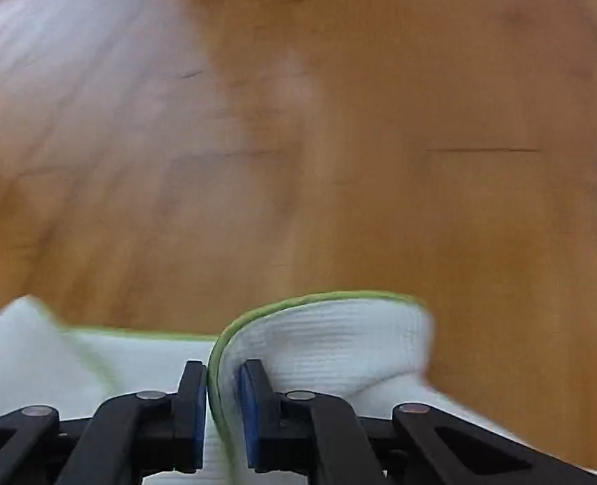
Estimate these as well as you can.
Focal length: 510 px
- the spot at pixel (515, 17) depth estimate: 29 centimeters
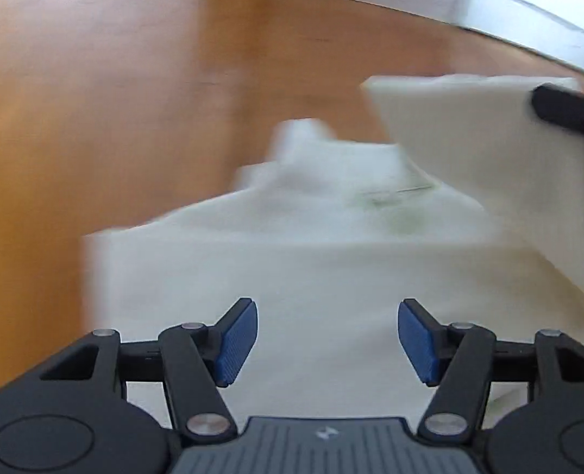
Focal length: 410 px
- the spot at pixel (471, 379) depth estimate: 7 centimeters
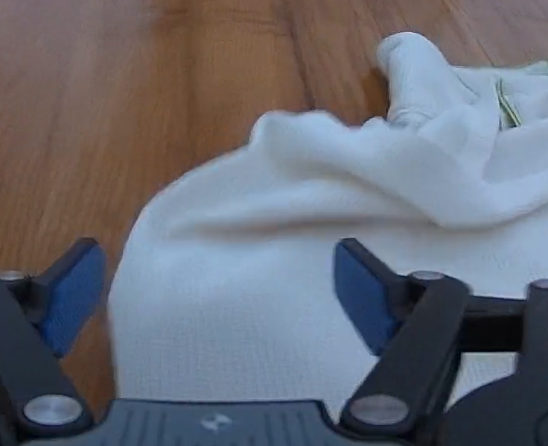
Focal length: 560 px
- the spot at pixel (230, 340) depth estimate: 19 centimeters
